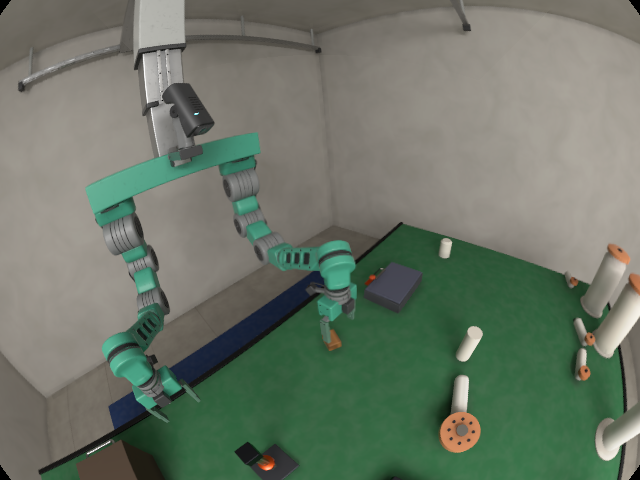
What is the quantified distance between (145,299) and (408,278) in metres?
1.062

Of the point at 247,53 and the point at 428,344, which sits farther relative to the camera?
the point at 247,53

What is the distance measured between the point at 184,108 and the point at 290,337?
2.759ft

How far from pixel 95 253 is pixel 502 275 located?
2787mm

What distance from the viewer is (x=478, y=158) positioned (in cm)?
174.9

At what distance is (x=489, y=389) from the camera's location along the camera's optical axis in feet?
1.752

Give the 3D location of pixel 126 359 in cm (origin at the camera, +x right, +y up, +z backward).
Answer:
(-34.7, -21.4, -28.3)

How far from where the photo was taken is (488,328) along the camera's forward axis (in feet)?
2.478

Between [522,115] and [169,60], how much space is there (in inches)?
93.40

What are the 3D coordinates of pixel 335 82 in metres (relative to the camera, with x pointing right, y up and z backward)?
(0.185, 1.881, -2.381)

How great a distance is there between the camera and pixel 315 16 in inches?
64.48

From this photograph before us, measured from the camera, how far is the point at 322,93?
2.571 m

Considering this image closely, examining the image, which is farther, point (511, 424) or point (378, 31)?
point (378, 31)

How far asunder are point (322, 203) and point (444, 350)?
2637 millimetres

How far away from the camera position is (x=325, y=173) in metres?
3.040

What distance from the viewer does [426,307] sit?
3.044ft

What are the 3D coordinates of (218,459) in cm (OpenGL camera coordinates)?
(-29.9, -64.6, -43.2)

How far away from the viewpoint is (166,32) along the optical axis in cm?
39.2

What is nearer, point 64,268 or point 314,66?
point 64,268

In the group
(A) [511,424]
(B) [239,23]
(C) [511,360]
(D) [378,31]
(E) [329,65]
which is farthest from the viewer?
(E) [329,65]

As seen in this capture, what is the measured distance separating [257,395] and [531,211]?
246.8 centimetres

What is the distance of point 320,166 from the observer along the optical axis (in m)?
2.933

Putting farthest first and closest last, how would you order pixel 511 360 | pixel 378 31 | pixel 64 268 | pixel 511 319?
pixel 378 31 > pixel 64 268 > pixel 511 319 > pixel 511 360
